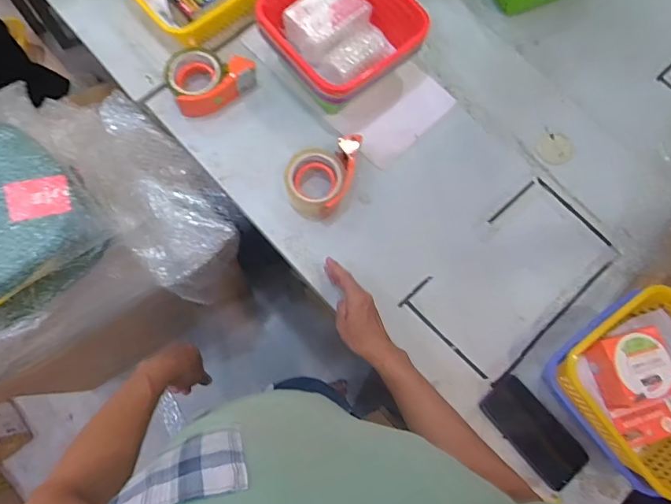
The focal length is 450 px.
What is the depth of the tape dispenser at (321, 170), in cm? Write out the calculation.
Endpoints: (361, 135), (300, 214)
Real size ≈ 16.7 cm
Size in the image = √((361 - 300)² + (214 - 135)²) = 100 px
Depth = focal length × real size / size in the image = 450 × 16.7 / 100 = 75.2 cm
